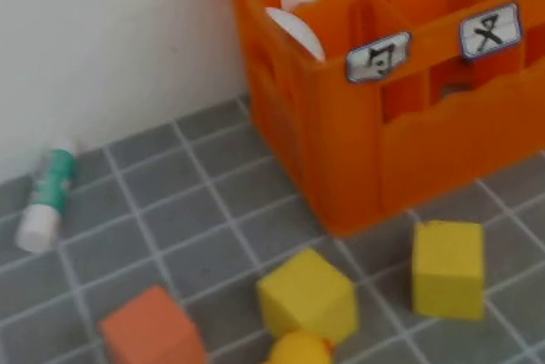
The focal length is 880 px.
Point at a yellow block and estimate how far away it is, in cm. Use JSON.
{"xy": [447, 268], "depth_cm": 44.9}
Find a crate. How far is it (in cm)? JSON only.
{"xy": [463, 65], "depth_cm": 49.3}
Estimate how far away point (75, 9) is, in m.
0.541
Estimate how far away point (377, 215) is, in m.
0.519
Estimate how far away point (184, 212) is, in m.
0.545
